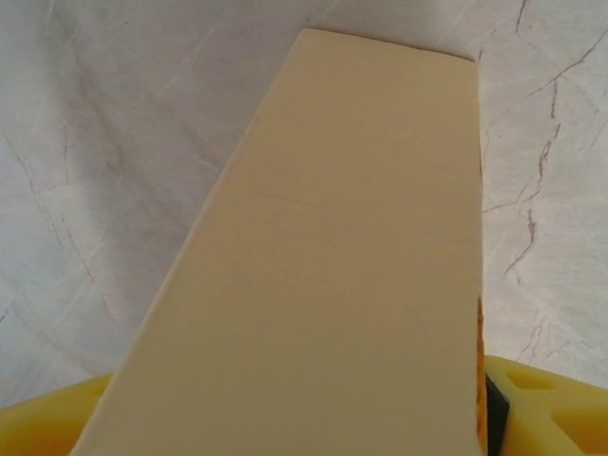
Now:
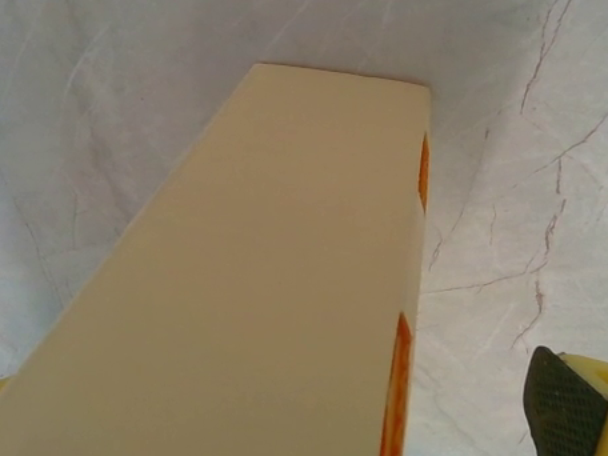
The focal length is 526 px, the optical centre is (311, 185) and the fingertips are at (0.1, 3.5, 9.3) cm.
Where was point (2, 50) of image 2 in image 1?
out of view
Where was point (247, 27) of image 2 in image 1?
out of view
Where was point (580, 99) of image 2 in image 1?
[578, 15]
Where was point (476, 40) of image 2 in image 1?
out of view
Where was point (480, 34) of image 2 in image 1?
out of view
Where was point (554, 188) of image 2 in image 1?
[548, 112]
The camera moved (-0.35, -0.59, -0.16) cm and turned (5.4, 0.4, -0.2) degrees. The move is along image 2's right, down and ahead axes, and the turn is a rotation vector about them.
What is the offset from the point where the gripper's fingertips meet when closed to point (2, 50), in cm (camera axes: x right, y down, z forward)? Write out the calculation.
Match in image 1: out of view, so can't triangulate
Depth by eye ≈ 13.6 cm
Right of the camera ≈ -8.1 cm
Down from the camera ≈ -3.6 cm
Offset = (right, down, depth) - fingertips = (-8.1, -3.6, 13.6) - (0.1, 3.5, 9.3) = (-8.2, -7.1, 4.3) cm
Between the fingers? no
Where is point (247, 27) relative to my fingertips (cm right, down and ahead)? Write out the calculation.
Match in image 1: out of view, so can't triangulate
Depth by eye ≈ 11.7 cm
Right of the camera = (x - centre x) * depth / focal length = (247 - 311) * 11.7 / 526 = -1.4 cm
Down from the camera = (y - centre y) * depth / focal length = (27 - 185) * 11.7 / 526 = -3.5 cm
Offset = (right, down, depth) - fingertips = (-1.4, -3.5, 11.7) - (0.1, 3.5, 9.3) = (-1.5, -7.0, 2.4) cm
Between the fingers? no
